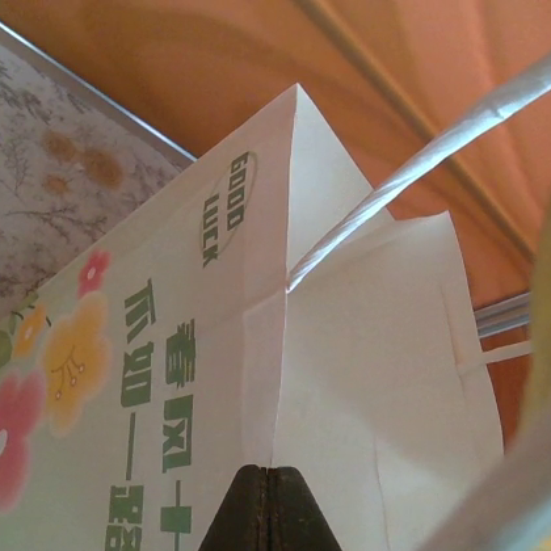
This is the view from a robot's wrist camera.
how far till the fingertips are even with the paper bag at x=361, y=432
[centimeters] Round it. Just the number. 11
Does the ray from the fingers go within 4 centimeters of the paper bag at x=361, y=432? No.
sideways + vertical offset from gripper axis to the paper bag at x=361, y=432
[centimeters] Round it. right 4, down 8
